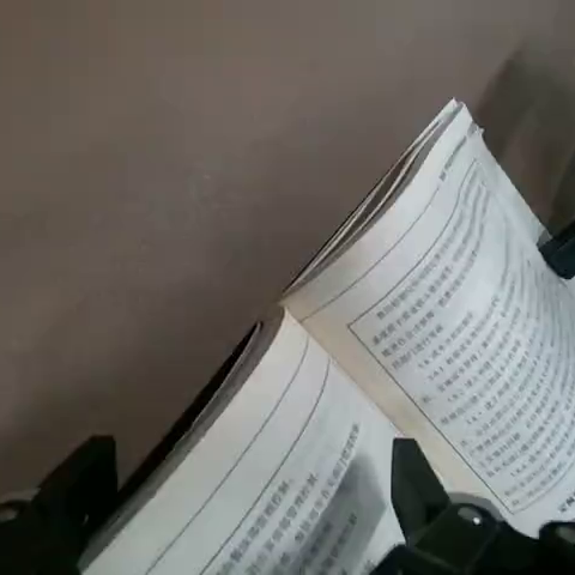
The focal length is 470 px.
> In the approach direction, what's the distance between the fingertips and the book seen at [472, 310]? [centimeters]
About 4.2 centimeters.
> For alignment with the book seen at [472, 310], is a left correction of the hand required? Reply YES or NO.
NO
